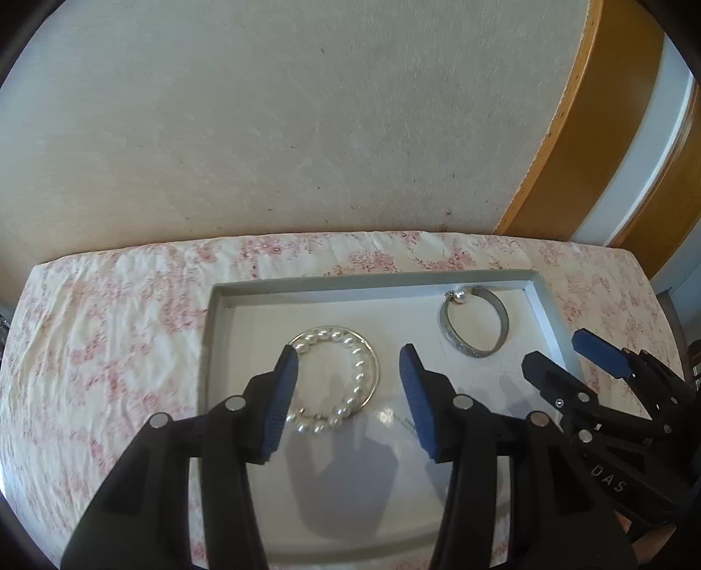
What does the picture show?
A black gripper with blue-lined fingers is held over a white-bottomed tray of bracelet-like jewellery on a pink floral cloth against a pale wall.

Depth of the shallow grey tray @ (373, 281) from the viewer?
8.1 inches

Could you estimate how far the rough pale wall @ (285, 110) is from the camera?
6.8 inches

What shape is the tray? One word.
Rectangular

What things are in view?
A shallow tray holding a pearl bracelet, a thin gold-toned ring and a grey open band, on a floral cloth, with black gripper parts in front and a wall behind.

